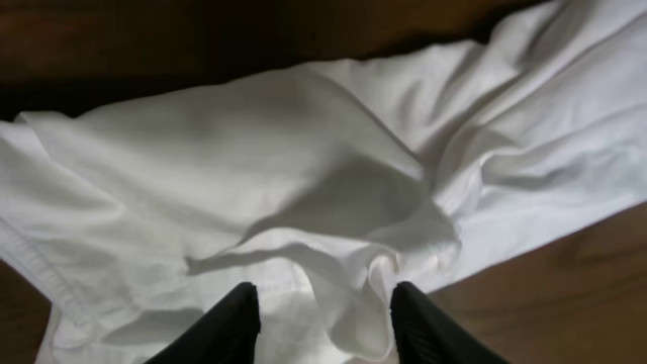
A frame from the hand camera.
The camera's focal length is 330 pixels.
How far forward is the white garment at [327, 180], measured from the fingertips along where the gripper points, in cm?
Approximately 8.3 cm.
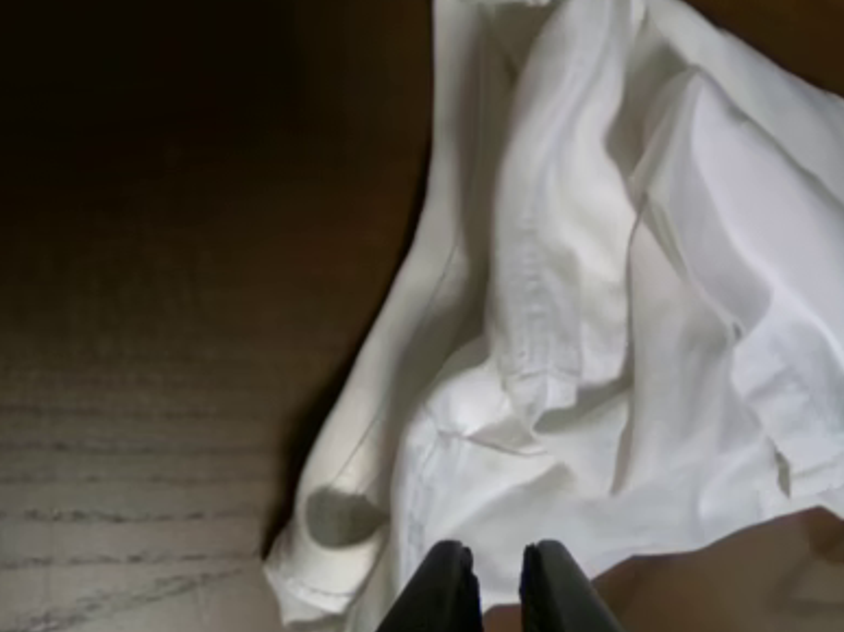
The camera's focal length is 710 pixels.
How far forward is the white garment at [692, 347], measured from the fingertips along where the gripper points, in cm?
Approximately 10.6 cm.
